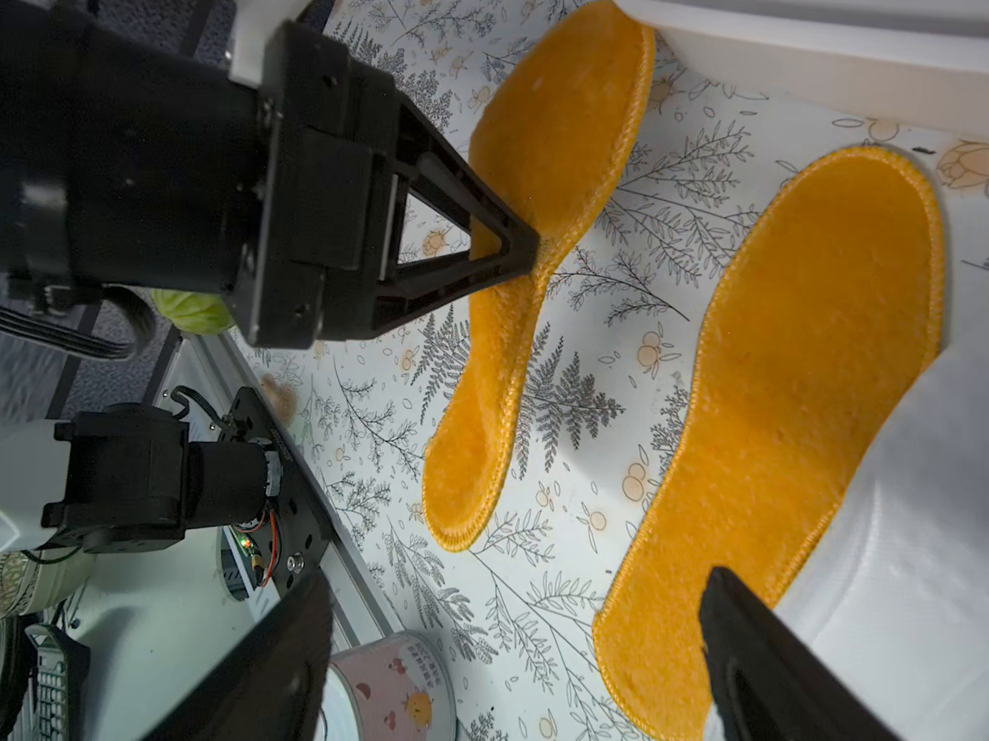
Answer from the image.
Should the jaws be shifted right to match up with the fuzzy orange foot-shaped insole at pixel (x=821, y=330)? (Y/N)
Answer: Y
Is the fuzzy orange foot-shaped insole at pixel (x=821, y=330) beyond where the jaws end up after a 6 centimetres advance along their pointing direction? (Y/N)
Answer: Y
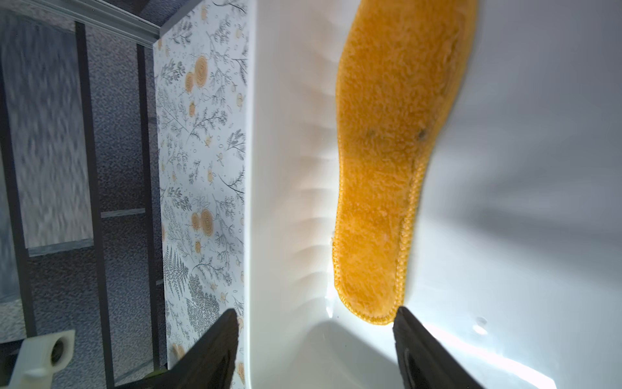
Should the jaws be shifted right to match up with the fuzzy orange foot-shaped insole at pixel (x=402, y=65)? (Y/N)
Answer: Y
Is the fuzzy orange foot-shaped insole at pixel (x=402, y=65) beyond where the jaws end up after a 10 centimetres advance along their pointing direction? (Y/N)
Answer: N
